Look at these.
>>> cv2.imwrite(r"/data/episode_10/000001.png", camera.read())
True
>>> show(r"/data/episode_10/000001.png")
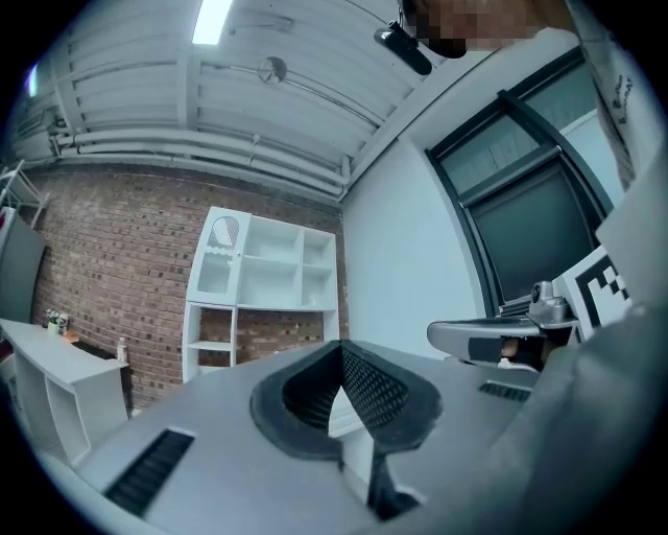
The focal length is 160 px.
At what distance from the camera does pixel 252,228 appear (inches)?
44.7
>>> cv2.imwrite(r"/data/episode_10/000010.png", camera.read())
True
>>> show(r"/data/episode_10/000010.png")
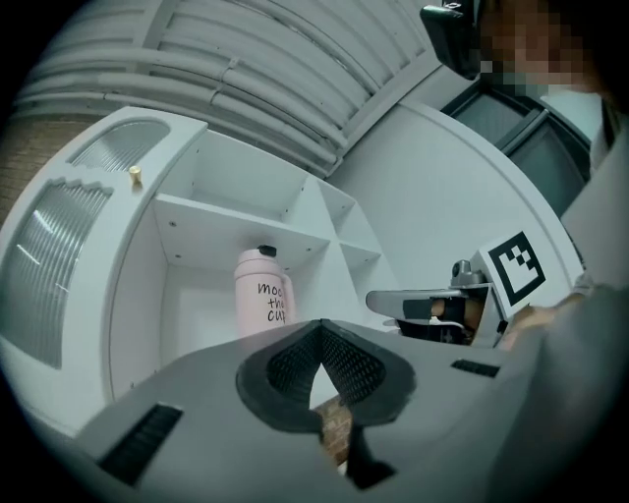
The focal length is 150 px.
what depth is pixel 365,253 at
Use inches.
20.5
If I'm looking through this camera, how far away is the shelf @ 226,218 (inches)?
9.2
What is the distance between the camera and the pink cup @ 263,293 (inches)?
9.3
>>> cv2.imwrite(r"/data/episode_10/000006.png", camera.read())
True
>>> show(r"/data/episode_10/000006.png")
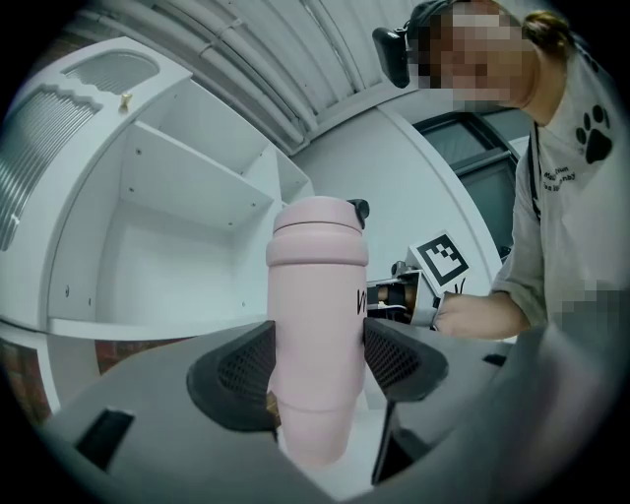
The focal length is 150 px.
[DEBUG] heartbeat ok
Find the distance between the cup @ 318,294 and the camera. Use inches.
3.2
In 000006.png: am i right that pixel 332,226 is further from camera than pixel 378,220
Nope.
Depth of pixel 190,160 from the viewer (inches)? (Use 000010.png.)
12.0
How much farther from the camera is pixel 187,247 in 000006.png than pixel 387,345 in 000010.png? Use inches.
11.1
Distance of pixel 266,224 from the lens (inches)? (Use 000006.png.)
16.2
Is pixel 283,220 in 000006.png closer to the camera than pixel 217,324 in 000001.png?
Yep.
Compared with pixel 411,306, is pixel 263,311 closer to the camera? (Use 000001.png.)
Nope.
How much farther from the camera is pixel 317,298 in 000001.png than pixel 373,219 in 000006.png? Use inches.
9.2
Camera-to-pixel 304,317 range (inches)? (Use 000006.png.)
3.1
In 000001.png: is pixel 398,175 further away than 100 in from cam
Nope.
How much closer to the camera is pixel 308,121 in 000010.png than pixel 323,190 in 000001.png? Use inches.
33.6
